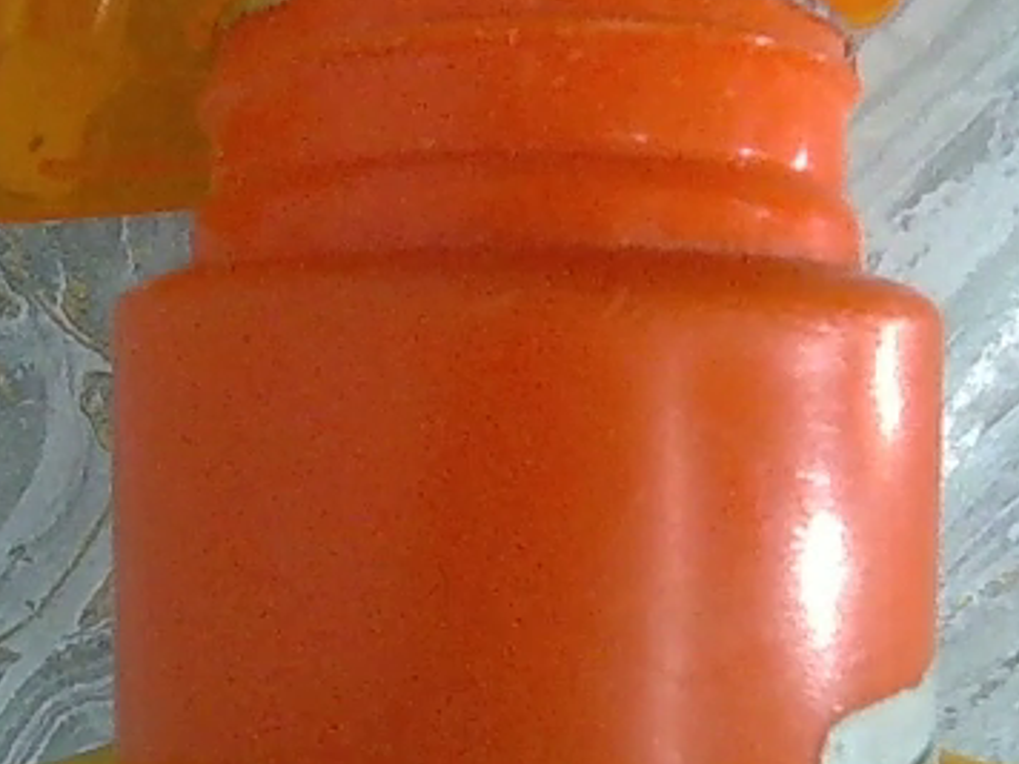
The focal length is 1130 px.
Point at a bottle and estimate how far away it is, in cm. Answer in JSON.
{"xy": [528, 404], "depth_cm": 5.0}
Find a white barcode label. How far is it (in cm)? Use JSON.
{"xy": [883, 748], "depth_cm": 5.7}
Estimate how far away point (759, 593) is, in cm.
5.3
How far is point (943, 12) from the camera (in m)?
0.112
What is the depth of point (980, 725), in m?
0.138
